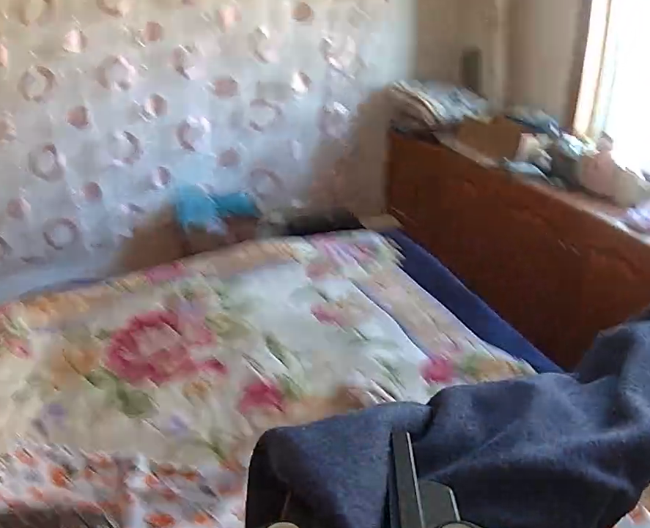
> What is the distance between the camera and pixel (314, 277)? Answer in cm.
It's about 124.0 cm away.
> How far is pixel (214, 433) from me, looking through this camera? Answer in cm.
Pixel (214, 433) sits about 73.6 cm away.
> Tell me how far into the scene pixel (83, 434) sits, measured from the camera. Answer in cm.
Somewhere near 71.0 cm.
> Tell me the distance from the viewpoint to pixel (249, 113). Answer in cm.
Around 182.4 cm.
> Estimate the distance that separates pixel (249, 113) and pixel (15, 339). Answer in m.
The distance is about 1.282 m.
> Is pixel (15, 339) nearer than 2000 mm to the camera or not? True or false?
true
